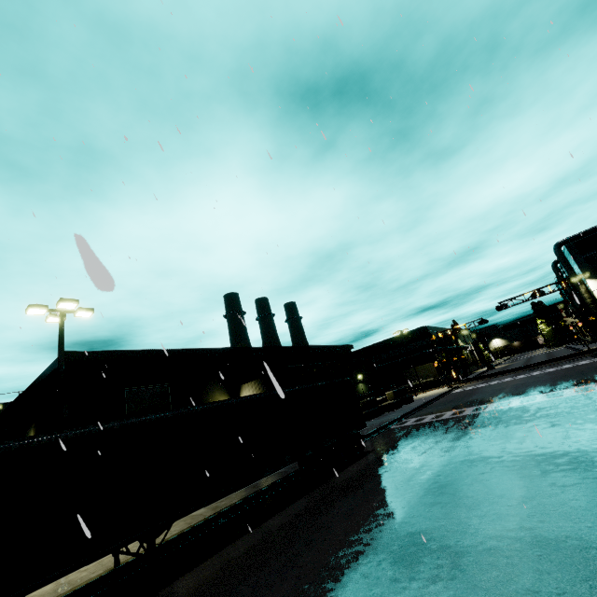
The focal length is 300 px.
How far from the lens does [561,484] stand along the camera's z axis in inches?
274

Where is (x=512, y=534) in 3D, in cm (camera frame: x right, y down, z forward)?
(402, 443, 561)

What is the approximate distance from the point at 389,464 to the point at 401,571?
7818 mm

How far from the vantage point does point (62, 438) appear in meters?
6.94

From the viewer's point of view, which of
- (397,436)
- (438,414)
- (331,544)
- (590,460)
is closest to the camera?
(331,544)

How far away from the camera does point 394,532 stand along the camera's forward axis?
6.88m

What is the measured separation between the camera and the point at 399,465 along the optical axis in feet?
39.8

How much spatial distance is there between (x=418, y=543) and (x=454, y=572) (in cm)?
125

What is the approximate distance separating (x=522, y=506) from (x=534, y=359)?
69.0 m

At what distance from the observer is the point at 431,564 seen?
5.36 metres

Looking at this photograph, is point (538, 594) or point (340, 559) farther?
point (340, 559)

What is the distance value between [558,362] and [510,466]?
38.5 meters

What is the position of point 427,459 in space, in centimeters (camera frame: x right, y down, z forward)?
(512, 638, 1184)

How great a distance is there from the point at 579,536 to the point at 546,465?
383 cm

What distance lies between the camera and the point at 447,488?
8523 millimetres

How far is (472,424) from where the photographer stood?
15852 millimetres

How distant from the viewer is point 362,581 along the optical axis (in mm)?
5418

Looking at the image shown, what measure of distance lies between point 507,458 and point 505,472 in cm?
132

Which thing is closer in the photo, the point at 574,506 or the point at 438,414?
the point at 574,506

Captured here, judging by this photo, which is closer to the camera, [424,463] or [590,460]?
[590,460]

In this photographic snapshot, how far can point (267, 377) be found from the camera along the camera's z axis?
28828mm

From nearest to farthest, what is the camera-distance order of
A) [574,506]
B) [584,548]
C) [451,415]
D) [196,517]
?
[584,548] < [574,506] < [196,517] < [451,415]

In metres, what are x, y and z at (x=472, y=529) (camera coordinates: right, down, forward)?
(3.57, 4.73, 6.12)
